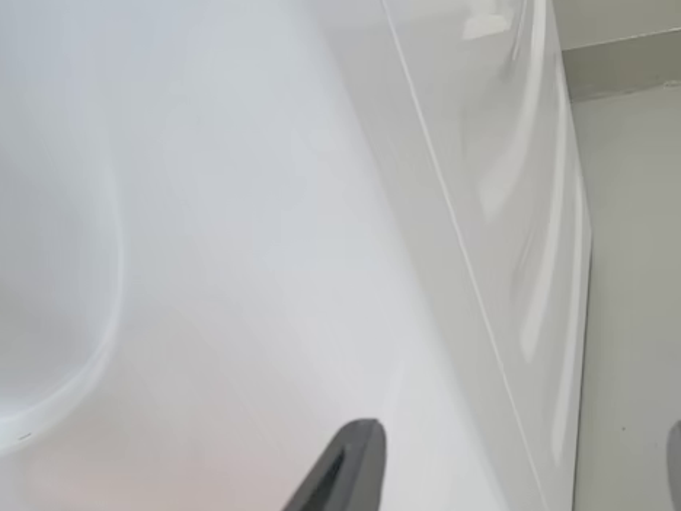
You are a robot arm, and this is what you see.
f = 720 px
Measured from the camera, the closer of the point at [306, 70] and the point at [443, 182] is the point at [306, 70].
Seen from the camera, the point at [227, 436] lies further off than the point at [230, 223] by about 0.074m.
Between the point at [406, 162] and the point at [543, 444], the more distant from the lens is the point at [543, 444].
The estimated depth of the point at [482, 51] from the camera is 0.371m.
